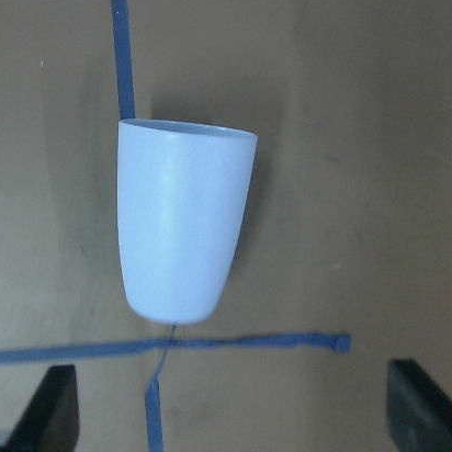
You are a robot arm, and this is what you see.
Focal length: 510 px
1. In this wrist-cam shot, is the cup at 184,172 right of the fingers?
no
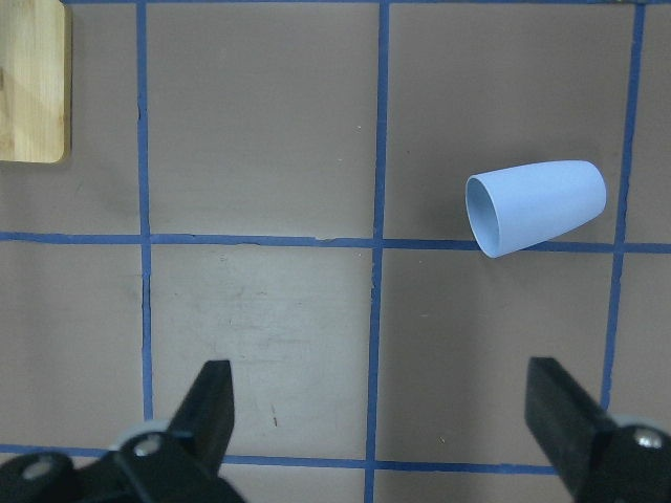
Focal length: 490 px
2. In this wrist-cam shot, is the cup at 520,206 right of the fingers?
yes
